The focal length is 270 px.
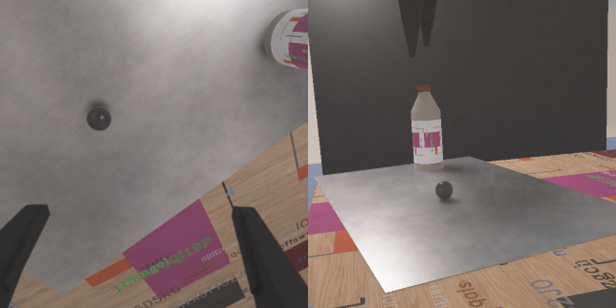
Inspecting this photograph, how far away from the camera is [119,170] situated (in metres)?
0.367

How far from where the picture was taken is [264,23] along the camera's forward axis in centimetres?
31.6

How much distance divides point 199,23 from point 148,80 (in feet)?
0.281

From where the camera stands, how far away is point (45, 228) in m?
0.385

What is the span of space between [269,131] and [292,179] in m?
0.113

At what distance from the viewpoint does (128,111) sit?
0.333 m

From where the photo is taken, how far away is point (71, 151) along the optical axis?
1.122ft

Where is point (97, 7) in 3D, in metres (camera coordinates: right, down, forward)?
(-0.057, -0.150, 0.279)

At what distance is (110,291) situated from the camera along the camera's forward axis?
0.470 metres

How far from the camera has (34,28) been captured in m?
0.277

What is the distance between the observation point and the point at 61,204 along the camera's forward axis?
1.223 ft

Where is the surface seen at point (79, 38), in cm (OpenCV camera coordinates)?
(-7.8, -12.2, 28.9)

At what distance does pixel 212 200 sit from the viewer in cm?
42.4

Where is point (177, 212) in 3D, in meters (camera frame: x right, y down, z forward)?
(0.037, 0.093, 0.420)
